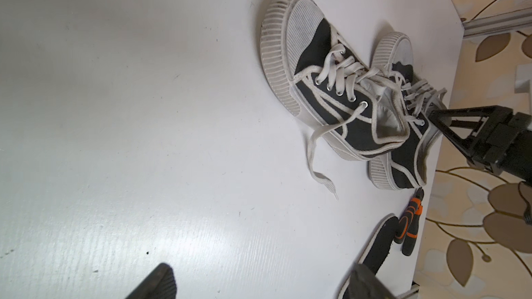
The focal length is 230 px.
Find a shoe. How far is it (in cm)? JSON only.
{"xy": [336, 95], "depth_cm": 25.5}
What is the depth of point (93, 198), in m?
0.173
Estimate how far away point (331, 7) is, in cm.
30.3
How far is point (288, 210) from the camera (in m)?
0.300
